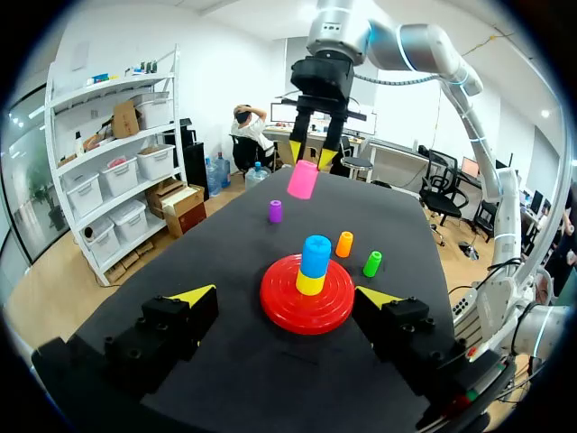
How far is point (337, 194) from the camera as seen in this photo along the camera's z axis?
0.733 metres

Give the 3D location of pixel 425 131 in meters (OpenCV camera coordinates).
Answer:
(2.133, -1.458, 2.333)

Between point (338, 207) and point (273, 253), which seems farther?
point (338, 207)

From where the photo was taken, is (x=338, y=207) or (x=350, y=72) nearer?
(x=350, y=72)

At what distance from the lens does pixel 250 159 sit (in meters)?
2.506

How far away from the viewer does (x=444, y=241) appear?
1.788 m

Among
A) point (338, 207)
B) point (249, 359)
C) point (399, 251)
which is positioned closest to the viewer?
point (249, 359)

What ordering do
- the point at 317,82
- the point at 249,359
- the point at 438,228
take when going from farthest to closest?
the point at 438,228
the point at 249,359
the point at 317,82

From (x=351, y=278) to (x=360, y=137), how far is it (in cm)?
254.5

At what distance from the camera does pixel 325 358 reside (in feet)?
0.737

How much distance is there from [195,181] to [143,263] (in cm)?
116.7

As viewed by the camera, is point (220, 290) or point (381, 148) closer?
point (220, 290)

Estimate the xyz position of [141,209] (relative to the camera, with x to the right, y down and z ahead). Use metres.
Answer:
(-1.344, -0.089, 1.251)

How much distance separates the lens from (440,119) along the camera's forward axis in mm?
2099

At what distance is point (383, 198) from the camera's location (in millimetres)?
743

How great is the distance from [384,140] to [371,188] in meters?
2.507

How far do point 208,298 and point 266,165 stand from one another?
2.587 metres

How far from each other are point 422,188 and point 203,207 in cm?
247.0

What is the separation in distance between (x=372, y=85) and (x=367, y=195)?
9.420 feet

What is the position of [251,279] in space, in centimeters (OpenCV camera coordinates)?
(-8.7, 11.6, 35.4)

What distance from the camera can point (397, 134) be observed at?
2592 mm

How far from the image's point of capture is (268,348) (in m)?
0.236

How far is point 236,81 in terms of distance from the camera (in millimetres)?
2298
